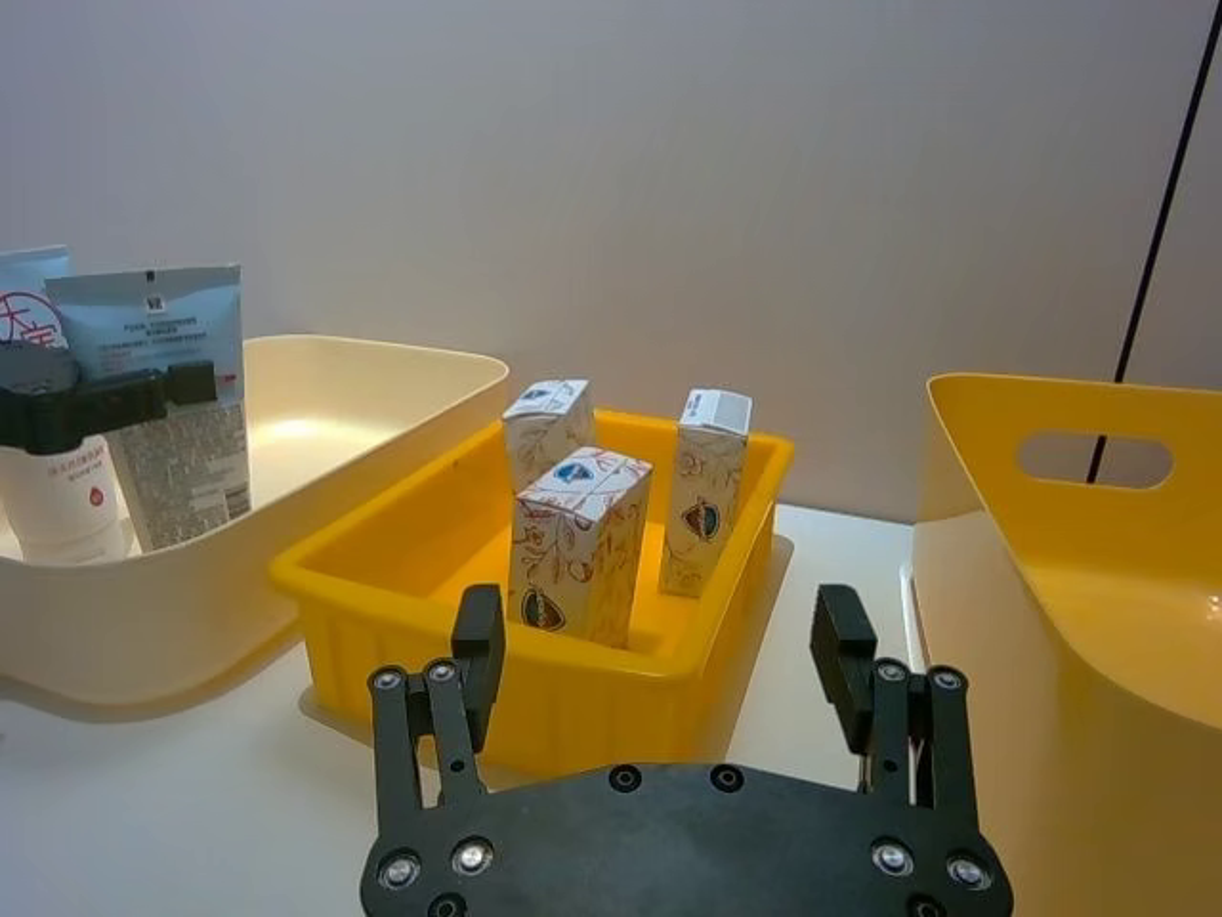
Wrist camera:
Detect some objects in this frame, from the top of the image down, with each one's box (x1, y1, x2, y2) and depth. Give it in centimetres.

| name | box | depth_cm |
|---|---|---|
| cream plastic bin | [0, 336, 508, 707] | 63.6 |
| yellow plastic bin | [915, 374, 1222, 917] | 40.2 |
| small white box | [502, 380, 594, 493] | 37.7 |
| small white box | [659, 390, 752, 596] | 36.9 |
| yellow plastic bin | [271, 411, 792, 774] | 36.5 |
| white tube | [0, 437, 128, 564] | 39.6 |
| small white box | [508, 447, 651, 648] | 28.2 |

